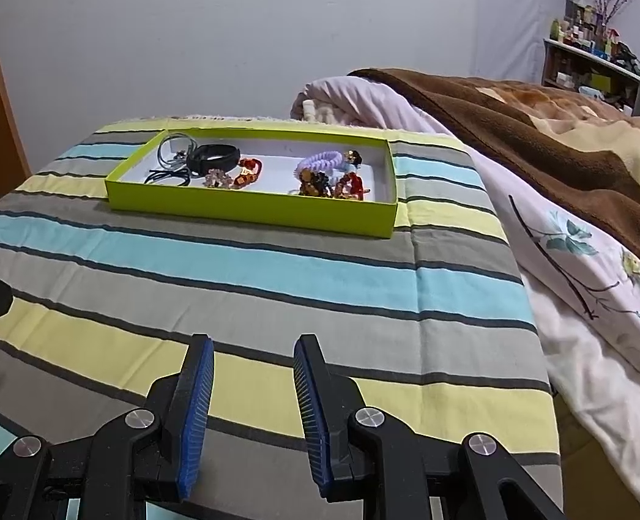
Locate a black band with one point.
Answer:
(213, 158)

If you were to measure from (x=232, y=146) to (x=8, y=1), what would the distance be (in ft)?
4.036

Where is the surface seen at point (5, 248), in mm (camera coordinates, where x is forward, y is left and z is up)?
(280, 311, 10)

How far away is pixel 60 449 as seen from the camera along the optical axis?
62 millimetres

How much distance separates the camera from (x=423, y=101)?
68.1cm

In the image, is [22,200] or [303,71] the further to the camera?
[303,71]

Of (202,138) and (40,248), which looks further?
(202,138)

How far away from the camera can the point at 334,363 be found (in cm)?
22.3

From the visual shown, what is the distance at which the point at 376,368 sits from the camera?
0.726 ft

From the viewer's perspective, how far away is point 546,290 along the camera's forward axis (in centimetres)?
43.7

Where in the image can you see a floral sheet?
(608,306)

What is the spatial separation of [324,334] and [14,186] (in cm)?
116.9

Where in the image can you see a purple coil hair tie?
[319, 163]

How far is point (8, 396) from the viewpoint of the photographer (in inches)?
6.59

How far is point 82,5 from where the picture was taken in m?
0.875

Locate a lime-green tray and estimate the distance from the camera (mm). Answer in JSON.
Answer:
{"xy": [248, 211], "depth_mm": 320}

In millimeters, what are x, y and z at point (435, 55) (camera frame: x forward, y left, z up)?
(1550, -589, 952)

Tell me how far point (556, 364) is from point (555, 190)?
315 millimetres

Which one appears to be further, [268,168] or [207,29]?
[207,29]

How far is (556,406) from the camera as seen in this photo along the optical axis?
1.219 ft

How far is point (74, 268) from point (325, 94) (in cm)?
66.1
